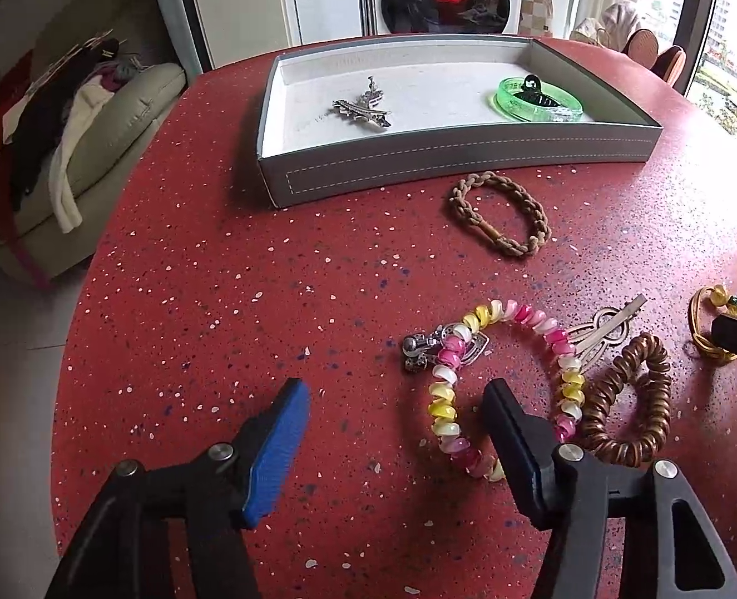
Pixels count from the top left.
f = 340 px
1. Could you work out the distance between the silver charm seen at <431, 347> and pixel <446, 260> (mm)? Just the number.
47
2. Could you work out the distance between the grey tray seen at <448, 161> and the silver brooch seen at <364, 108> (mm)? Just the number.
92
3. Could you work out the distance between pixel <122, 169> and the silver hair clip seen at <609, 330> (mm)? Just the number.
1024
4. Could you work out the distance between pixel <201, 120> and pixel <496, 548> (mm)? Just the number.
400
